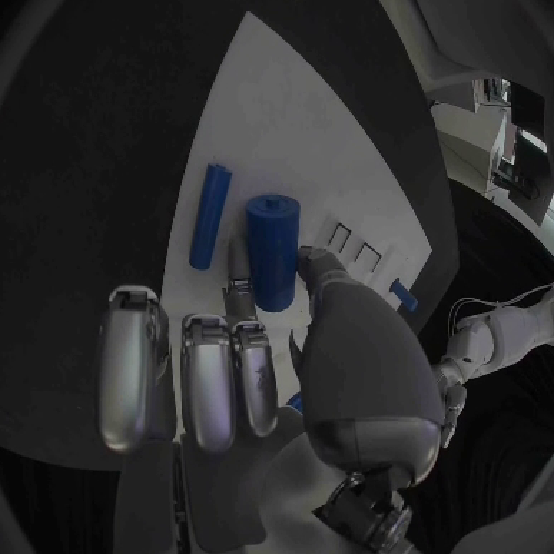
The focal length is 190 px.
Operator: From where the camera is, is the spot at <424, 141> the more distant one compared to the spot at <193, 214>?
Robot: Yes
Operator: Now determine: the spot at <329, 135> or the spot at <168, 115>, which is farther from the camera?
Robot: spot at <329, 135>
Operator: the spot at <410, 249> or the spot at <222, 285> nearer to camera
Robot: spot at <222, 285>
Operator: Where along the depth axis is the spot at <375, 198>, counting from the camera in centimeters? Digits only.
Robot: 16.8
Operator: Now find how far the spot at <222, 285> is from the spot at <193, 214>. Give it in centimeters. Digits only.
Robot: 4.8
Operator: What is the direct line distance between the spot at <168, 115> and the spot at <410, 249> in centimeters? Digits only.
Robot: 30.6
